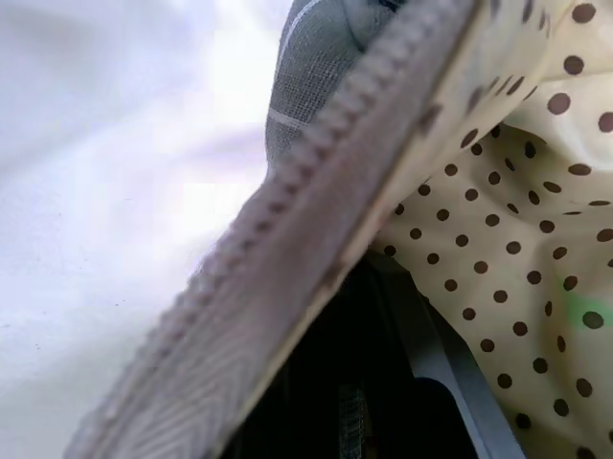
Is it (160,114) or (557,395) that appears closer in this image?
(557,395)

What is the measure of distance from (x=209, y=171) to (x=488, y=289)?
138 millimetres

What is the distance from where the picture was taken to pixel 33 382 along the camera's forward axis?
0.421ft

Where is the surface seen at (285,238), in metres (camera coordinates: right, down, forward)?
(-0.002, 0.001, 0.054)

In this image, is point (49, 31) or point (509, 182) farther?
point (49, 31)

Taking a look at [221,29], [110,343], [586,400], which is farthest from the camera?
[221,29]

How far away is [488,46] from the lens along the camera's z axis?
62mm

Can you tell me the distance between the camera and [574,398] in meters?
0.07

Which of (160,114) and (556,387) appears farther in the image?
(160,114)

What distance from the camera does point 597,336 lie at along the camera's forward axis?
0.09m

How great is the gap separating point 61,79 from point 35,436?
5.59 inches

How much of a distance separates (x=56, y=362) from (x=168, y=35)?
164 millimetres

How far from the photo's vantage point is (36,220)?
0.14 metres

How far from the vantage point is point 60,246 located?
146mm

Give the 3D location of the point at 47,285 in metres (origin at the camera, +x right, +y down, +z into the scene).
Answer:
(-0.095, 0.021, 0.140)

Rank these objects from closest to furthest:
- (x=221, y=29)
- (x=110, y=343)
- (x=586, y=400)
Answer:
(x=586, y=400) → (x=110, y=343) → (x=221, y=29)

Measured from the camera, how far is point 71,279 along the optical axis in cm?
14.4

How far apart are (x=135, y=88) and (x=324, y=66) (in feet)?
0.48

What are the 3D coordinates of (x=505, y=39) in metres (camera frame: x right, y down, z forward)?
(0.035, -0.033, 0.065)

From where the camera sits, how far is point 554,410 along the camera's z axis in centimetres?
7.7

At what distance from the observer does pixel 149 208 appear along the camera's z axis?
16.6 cm

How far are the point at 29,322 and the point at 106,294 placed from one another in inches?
1.03

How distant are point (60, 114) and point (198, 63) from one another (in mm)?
74
